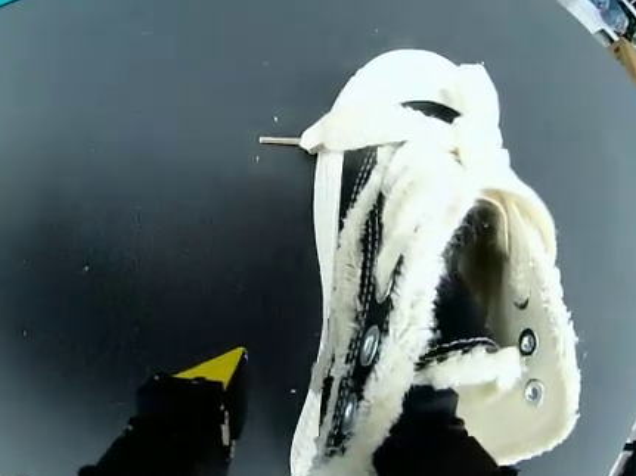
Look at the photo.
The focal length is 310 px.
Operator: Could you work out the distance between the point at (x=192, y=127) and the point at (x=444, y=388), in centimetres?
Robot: 16.2 cm
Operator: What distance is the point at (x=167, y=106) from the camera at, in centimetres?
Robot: 14.8 cm
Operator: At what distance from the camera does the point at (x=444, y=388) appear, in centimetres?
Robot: 7.2 cm
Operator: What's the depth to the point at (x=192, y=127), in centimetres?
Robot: 15.0 cm
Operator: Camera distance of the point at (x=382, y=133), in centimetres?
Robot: 10.2 cm
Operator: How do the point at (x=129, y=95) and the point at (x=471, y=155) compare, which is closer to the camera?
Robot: The point at (x=471, y=155)
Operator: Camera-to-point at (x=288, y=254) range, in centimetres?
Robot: 15.3 cm
